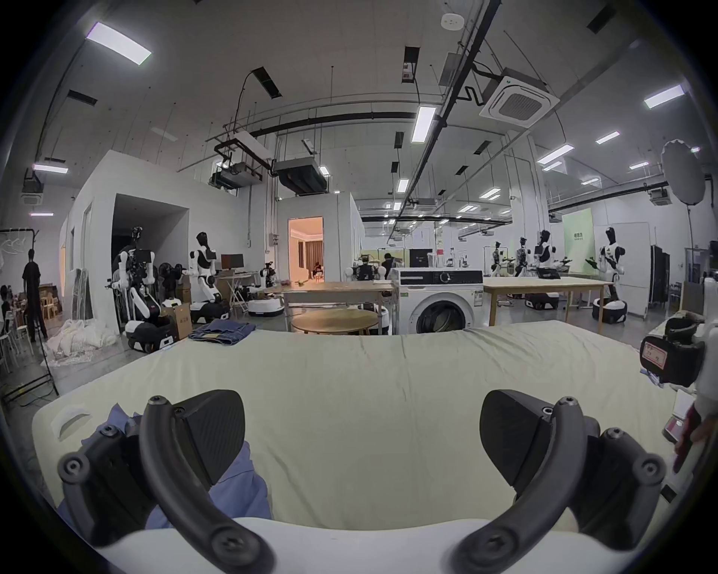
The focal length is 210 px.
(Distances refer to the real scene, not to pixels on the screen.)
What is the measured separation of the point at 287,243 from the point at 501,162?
8.174 m

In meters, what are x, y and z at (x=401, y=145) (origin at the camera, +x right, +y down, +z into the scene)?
(1.529, -5.166, 6.541)

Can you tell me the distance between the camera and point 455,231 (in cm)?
742.6

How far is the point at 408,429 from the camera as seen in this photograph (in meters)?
0.345

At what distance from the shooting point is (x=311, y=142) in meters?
6.079

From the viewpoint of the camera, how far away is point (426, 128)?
3129 millimetres

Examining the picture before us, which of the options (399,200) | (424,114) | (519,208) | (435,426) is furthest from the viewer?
(399,200)

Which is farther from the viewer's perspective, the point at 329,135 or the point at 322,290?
the point at 329,135

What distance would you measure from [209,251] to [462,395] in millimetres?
3876

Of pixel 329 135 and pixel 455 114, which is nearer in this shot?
pixel 455 114

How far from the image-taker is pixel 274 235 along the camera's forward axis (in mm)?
6029

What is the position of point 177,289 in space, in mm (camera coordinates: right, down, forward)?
(-3751, 36, 3357)

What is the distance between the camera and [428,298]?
1.304m

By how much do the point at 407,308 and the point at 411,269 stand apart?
24.7cm

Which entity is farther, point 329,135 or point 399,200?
point 399,200

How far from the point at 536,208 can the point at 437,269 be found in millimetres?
6400

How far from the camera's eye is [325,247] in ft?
20.558

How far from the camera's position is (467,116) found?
14.149ft

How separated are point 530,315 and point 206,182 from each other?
8112 mm

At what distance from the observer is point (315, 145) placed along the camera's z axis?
247.04 inches

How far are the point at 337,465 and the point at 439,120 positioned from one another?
472.2cm

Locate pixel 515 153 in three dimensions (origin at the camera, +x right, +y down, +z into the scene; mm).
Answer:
(4960, -4259, 4672)

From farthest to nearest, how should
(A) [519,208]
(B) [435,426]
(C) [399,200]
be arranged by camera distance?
(C) [399,200]
(A) [519,208]
(B) [435,426]
